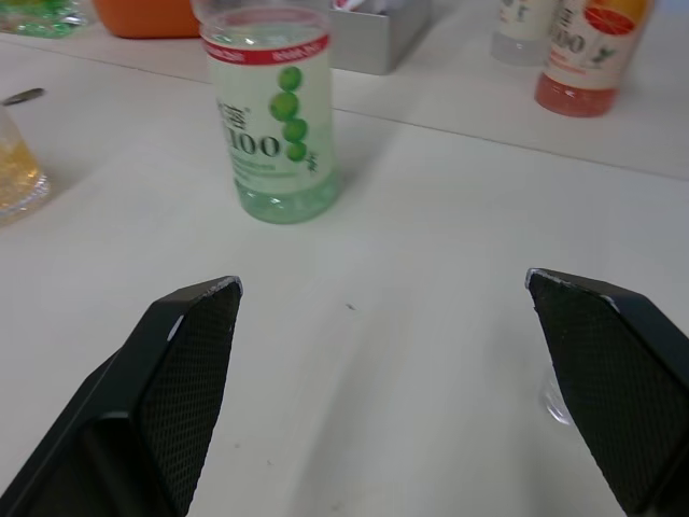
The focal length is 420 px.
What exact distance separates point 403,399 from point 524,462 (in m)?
0.050

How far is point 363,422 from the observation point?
0.552 ft

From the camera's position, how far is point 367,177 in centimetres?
28.5

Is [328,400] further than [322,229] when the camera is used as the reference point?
No

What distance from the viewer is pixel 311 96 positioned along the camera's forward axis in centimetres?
20.9

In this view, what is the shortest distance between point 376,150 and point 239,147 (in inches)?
4.61

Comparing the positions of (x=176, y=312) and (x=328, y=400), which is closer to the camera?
(x=176, y=312)

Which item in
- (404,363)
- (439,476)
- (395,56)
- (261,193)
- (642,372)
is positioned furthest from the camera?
(395,56)

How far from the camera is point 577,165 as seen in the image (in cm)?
29.4

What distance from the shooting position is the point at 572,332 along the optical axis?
3.31 inches

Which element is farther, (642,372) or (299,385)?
(299,385)

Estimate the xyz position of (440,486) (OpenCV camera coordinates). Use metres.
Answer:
(0.035, 0.084, 0.151)

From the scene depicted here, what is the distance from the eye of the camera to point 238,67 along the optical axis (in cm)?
19.2

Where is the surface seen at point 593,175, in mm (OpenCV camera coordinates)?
(170, -54, 285)

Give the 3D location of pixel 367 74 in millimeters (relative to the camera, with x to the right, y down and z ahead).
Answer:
(22, -169, 396)

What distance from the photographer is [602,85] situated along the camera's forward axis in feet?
1.067

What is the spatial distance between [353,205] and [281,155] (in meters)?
0.062

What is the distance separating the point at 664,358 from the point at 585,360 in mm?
19

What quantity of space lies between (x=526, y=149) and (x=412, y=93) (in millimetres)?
117

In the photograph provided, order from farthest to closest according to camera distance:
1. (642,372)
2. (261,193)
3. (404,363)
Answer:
(261,193), (404,363), (642,372)

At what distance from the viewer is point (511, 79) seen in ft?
1.291

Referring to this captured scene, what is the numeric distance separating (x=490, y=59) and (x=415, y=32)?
8.6 cm

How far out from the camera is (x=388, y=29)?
0.375 m
